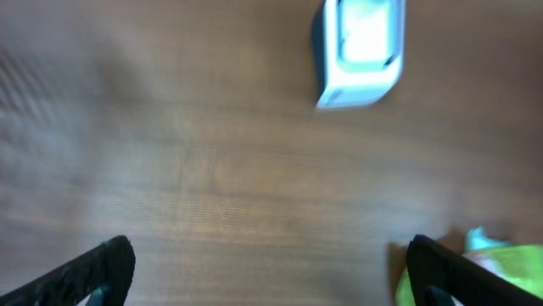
How far left or right should I steer the arm to line up with the pale green packet?
Right: 299 millimeters.

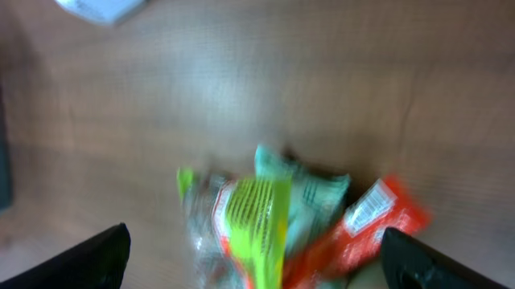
How far left or right should I steer the arm to line up with the pale green packet located at (317, 195)?
Right: 45 millimeters.

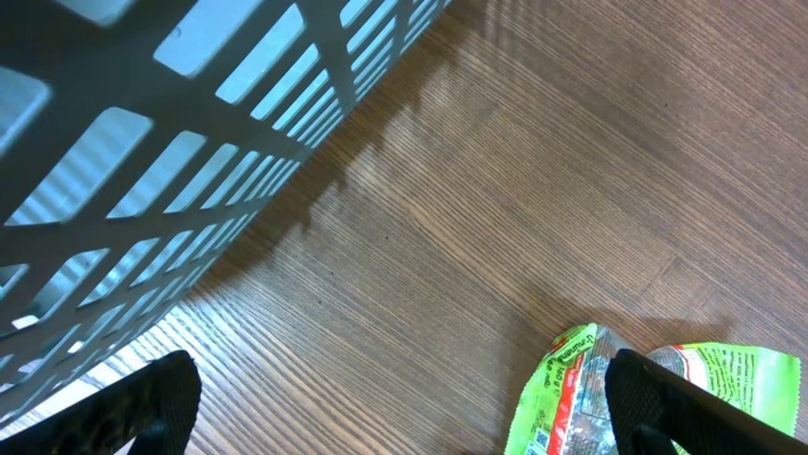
How far left or right should I steer the arm to line up with the pale green packet located at (748, 374)?
Right: 225 millimeters.

